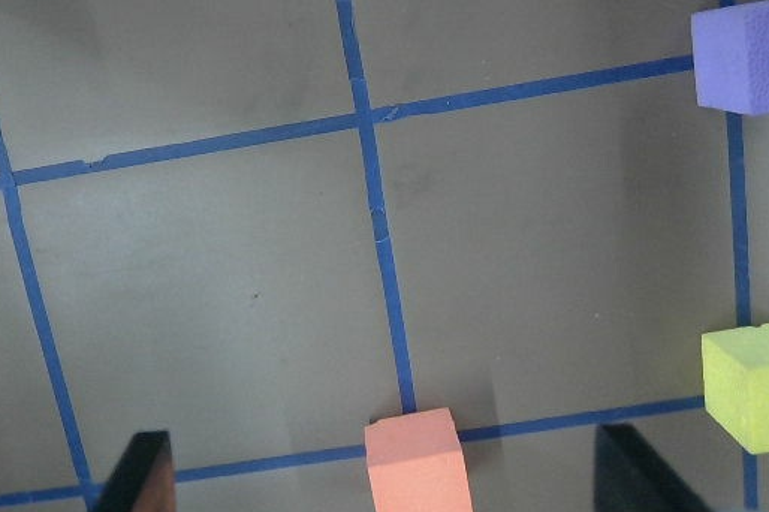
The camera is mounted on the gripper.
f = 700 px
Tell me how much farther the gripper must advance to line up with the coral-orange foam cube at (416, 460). ~26.0 cm
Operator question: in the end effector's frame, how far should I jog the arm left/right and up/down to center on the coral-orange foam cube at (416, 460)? right 4.3 cm, then down 13.9 cm
